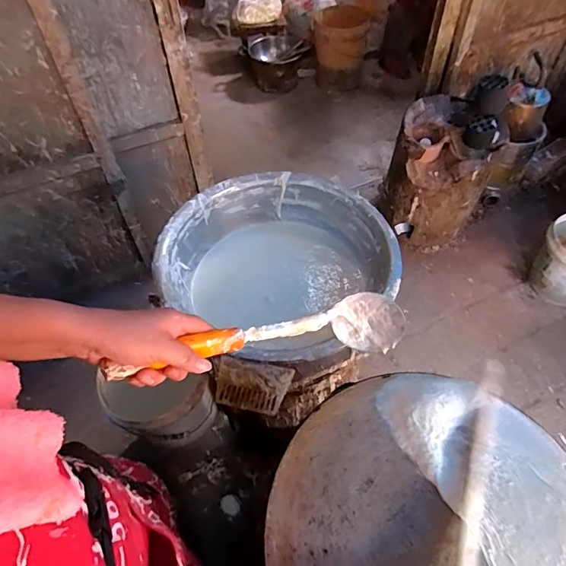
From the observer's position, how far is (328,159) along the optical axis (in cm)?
230.5

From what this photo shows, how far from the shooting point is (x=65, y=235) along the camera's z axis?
1535 mm

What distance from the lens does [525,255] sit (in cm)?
186.3

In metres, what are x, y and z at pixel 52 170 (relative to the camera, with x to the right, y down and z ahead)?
(-0.708, -0.345, 1.322)

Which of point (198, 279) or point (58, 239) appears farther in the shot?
point (58, 239)

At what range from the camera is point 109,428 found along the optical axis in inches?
55.02

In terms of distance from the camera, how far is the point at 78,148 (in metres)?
1.32

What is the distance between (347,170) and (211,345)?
1975 mm

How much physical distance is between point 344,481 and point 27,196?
133.3cm

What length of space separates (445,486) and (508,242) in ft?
5.59

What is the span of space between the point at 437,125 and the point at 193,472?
150.9cm

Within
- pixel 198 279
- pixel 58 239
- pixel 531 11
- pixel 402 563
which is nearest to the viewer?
pixel 402 563

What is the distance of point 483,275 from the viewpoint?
176.7 cm

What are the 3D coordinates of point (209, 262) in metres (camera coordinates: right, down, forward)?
(-0.182, -0.052, 1.067)

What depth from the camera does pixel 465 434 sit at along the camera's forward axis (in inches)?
20.32

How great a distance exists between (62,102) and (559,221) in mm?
1749

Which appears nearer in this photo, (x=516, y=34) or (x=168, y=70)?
(x=168, y=70)

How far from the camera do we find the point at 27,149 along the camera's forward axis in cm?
127.7

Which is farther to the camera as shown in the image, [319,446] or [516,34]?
[516,34]

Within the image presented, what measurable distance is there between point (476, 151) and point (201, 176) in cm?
101.8

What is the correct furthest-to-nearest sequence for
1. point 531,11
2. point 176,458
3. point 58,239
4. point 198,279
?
point 531,11, point 58,239, point 176,458, point 198,279

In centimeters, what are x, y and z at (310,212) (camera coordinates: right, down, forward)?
(7.1, -17.9, 109.4)

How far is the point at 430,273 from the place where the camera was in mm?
1757
